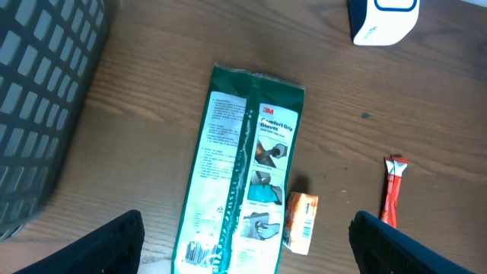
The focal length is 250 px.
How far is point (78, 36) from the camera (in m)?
0.283
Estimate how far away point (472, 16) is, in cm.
47.6
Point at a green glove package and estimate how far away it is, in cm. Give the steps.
Position in the image: (229, 238)
Endpoints: (192, 169), (286, 185)
Apparent size = √((286 - 192)² + (185 - 169)²) = 95 px
Physical size ≈ 12.9 cm
Depth = focal length × physical size / apparent size = 250 × 12.9 / 95 = 33.9 cm
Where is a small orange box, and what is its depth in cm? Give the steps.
Position in the image: (301, 208)
Endpoints: (293, 252), (304, 194)
Apparent size = √((304 - 293)² + (252 - 194)²) = 59 px
Physical size ≈ 7.4 cm
Depth = focal length × physical size / apparent size = 250 × 7.4 / 59 = 31.4 cm
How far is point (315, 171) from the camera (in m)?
0.385
